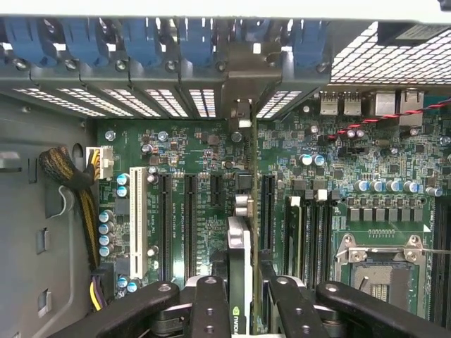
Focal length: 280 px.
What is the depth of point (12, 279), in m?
0.142
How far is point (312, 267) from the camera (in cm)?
22.7
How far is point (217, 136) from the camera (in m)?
0.222
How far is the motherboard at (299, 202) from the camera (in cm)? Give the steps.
Actual span ≈ 27.7 cm
Edge pixels: (99, 189), (434, 212)
Apparent span = √((434 - 99)² + (212 - 189)²) = 336 px
Distance = focal length × actual span / apparent span = 280 × 27.7 / 336 = 23.1 cm
